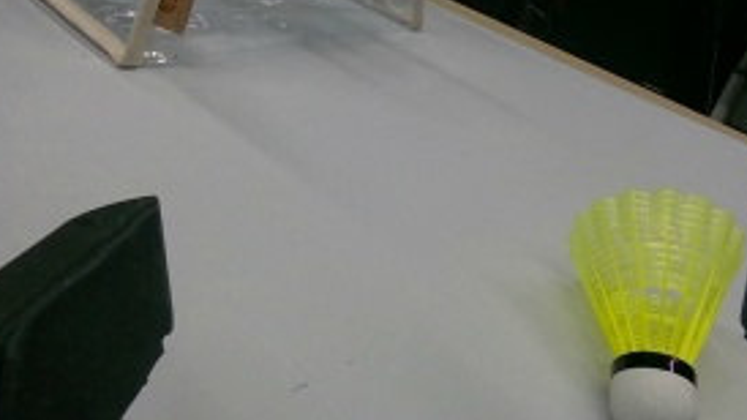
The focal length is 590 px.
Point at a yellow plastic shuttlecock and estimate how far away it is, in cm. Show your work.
Location: (658, 244)
Endpoints: (610, 404), (672, 192)
Apparent size = √((672 − 610)² + (404 − 192)²) = 221 px
Physical size ≈ 7.8 cm
Distance = focal length × physical size / apparent size = 590 × 7.8 / 221 = 20.8 cm
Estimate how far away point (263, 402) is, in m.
0.178
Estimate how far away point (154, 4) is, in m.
0.330
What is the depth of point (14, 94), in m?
0.291
